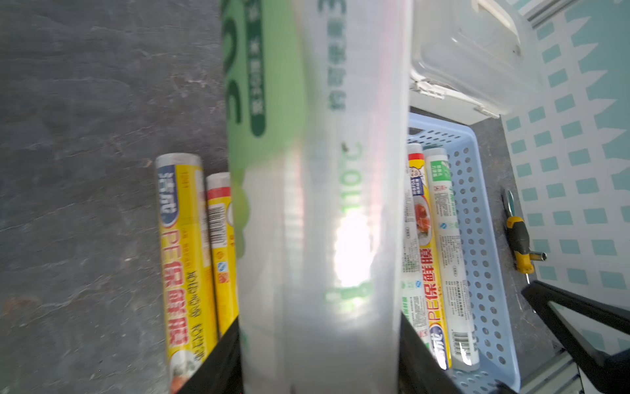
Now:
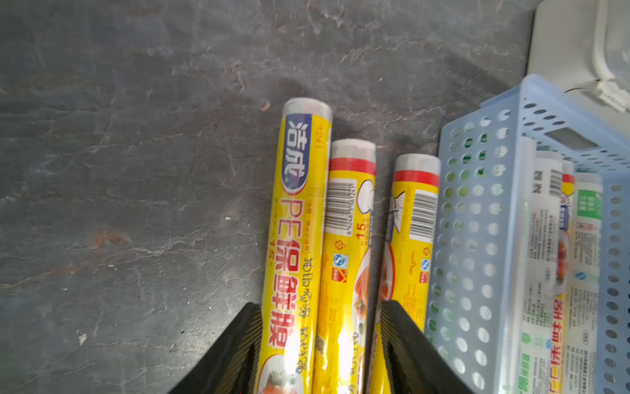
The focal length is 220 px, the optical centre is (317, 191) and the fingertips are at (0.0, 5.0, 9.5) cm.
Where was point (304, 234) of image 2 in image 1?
[183, 254]
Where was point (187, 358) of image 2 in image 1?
[109, 382]
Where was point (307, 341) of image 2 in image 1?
[202, 334]
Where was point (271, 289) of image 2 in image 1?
[165, 304]
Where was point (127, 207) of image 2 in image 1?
[31, 274]
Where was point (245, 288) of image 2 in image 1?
[154, 311]
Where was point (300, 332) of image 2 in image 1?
[193, 329]
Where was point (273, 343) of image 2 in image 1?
[172, 344]
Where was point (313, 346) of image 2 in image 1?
[213, 338]
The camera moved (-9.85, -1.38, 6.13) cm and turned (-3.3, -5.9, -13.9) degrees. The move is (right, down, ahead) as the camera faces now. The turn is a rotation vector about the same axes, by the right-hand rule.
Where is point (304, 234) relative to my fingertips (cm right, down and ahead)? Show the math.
Same point in image 1: (183, 254)
Lens distortion: small
Corrected for the turn = (183, 254) rotated by (3.3, 5.9, 13.9) degrees = (205, 209)
Parallax in x = 205 - 304 = -99 px
Pixels from centre = 205 - 317 = -112 px
Depth = (focal length * move right - pixels from centre * move ahead) / parallax = (220 * (-9.85) - (-112) * 6.13) / (-99) = (-2167 - (-686.56)) / (-99) = -1480.44 / (-99) = 15.0 cm
Right of the camera ≈ -0.9 cm
Down from the camera ≈ 2.7 cm
From the fingertips = (right, down, depth) - fingertips = (-0.9, 2.7, 15.0) - (0.0, 5.0, 9.5) = (-0.9, -2.3, 5.5) cm
If I closed now, would that point be between the fingertips? no
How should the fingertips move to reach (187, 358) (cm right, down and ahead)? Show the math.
Same point in image 1: (109, 382)
Lens distortion: small
Corrected for the turn = (109, 382) rotated by (3.3, 5.9, 13.9) degrees = (123, 300)
Parallax in x = 123 - 187 = -64 px
Pixels from centre = 123 - 317 = -194 px
Depth = (focal length * move right - pixels from centre * move ahead) / parallax = (220 * (-9.85) - (-194) * 6.13) / (-64) = (-2167 - (-1189.22)) / (-64) = -977.78 / (-64) = 15.3 cm
Right of the camera ≈ -9.1 cm
Down from the camera ≈ 10.9 cm
From the fingertips = (right, down, depth) - fingertips = (-9.1, 10.9, 15.3) - (0.0, 5.0, 9.5) = (-9.1, 5.9, 5.8) cm
If I closed now, would that point be between the fingertips? no
